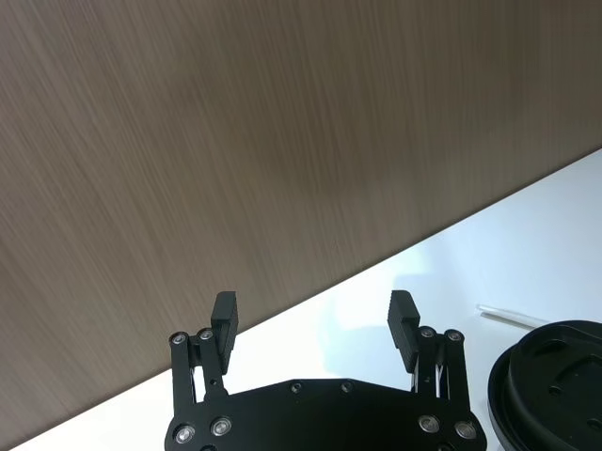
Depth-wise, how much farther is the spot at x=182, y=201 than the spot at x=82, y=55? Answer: ~6.5 cm.
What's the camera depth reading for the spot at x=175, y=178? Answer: ~34.0 cm.
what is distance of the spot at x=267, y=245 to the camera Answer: ~40.0 cm.
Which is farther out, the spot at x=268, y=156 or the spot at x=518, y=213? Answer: The spot at x=518, y=213.
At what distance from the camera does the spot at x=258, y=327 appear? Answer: ~41.7 cm.
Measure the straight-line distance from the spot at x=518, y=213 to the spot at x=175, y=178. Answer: ~42.7 cm.
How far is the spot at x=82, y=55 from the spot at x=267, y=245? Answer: ~23.4 cm.
